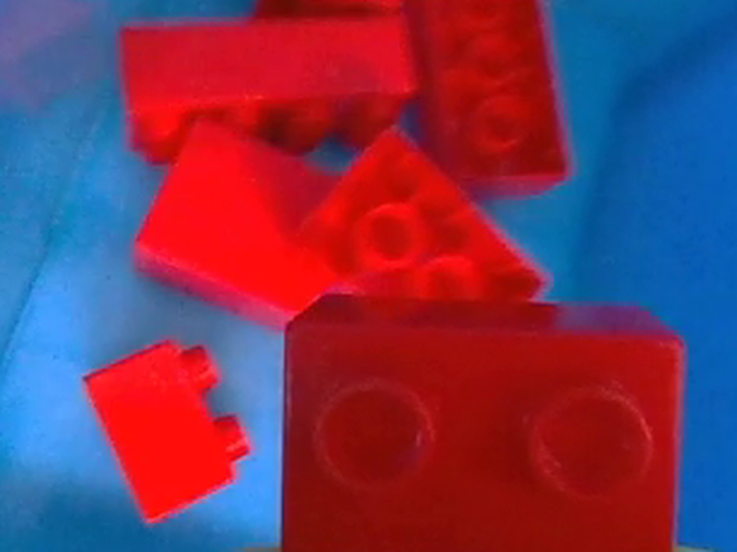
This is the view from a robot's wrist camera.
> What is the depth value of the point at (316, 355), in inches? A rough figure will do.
3 in
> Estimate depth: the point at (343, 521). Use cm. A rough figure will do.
8 cm
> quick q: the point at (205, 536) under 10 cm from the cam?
No
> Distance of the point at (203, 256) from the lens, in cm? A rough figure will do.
20 cm
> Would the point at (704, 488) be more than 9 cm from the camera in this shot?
Yes
